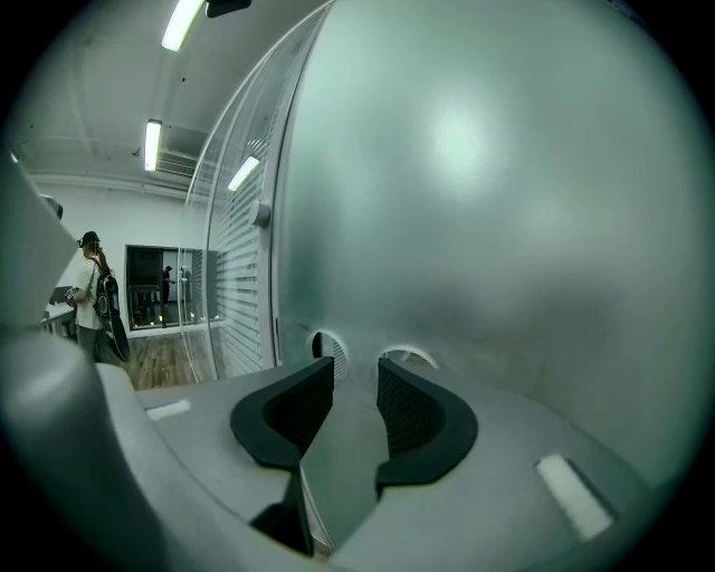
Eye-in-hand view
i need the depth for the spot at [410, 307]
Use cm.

10.9 centimetres.

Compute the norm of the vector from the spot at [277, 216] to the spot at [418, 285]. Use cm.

18.3 centimetres.

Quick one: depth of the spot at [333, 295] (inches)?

5.8 inches.

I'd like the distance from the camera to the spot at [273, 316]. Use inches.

8.1 inches.

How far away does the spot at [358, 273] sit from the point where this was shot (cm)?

13.2 centimetres.

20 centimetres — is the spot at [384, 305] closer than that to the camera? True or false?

True.

